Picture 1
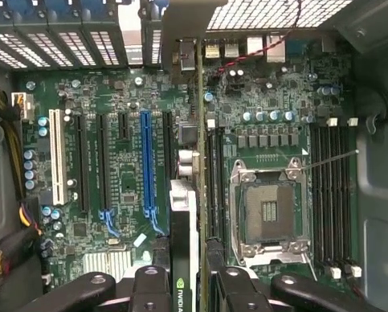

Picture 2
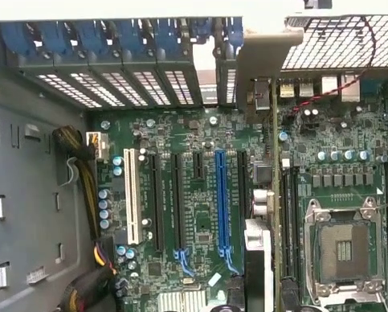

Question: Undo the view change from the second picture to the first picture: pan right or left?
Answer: Left.

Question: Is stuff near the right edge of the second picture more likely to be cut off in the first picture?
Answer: No.

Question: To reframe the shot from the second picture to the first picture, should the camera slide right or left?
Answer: Right.

